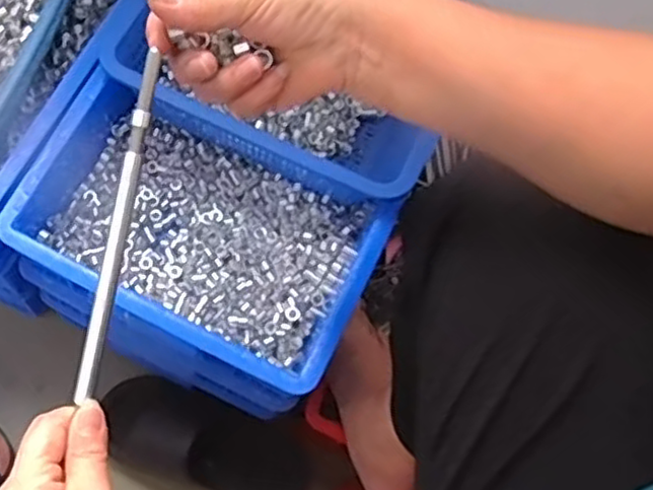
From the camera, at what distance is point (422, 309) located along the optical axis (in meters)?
0.485

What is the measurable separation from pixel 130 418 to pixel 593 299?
1.667 feet

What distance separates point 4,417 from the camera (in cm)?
79.5

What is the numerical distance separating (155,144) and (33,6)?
0.189 m

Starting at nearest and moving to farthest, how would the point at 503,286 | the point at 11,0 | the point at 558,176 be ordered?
the point at 558,176, the point at 503,286, the point at 11,0

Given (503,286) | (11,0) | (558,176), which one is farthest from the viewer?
(11,0)

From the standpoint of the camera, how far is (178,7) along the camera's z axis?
0.356 m

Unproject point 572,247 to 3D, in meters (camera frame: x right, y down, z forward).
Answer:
(0.137, 0.001, 0.446)

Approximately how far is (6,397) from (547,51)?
737mm

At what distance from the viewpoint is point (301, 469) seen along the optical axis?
828mm

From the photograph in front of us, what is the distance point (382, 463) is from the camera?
0.669 meters

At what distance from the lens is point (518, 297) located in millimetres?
457

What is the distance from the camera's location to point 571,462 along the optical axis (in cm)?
49.8

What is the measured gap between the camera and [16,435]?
2.540ft

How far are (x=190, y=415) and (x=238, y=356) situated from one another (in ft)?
0.822

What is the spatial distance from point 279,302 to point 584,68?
35.8 centimetres

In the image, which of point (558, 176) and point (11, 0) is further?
point (11, 0)

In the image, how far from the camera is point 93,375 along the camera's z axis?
1.237 feet

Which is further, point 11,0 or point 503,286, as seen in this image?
point 11,0

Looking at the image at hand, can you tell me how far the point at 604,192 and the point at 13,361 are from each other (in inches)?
29.31

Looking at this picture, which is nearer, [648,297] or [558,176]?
[558,176]

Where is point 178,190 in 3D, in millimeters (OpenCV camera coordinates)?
(-156, -56, 702)

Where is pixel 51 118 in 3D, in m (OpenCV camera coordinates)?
(-0.252, -0.116, 0.594)
